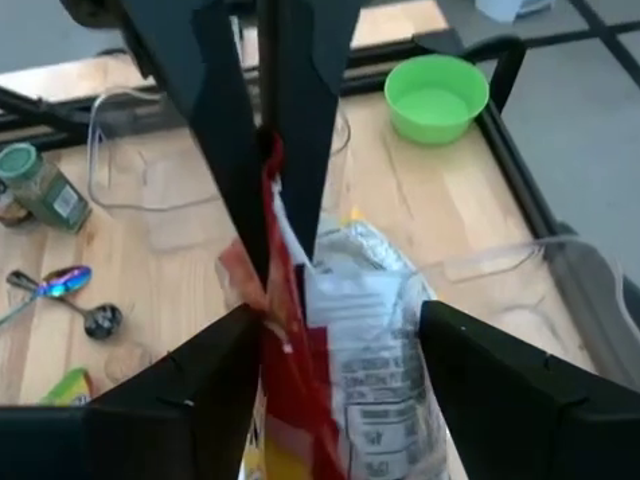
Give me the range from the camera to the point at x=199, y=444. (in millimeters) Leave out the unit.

60

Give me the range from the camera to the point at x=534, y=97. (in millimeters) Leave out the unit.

1789

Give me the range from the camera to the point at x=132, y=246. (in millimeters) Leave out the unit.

486

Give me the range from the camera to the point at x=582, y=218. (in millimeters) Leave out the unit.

1479

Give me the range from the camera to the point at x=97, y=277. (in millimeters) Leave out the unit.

467

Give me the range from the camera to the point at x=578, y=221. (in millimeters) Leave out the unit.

1473

